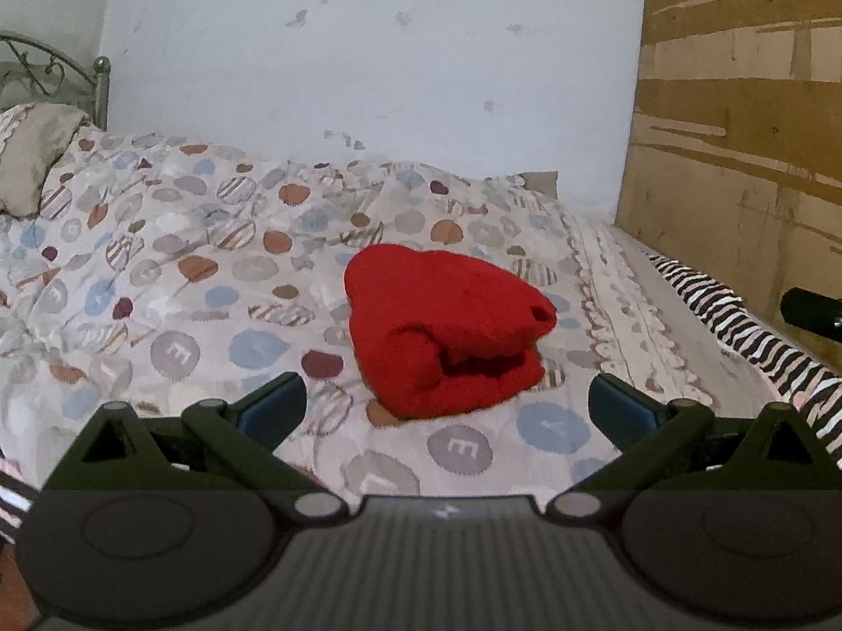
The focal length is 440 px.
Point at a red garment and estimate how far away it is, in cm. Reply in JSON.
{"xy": [444, 328], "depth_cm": 36.6}
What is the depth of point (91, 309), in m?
0.489
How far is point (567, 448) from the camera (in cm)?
36.6
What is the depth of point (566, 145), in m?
1.693
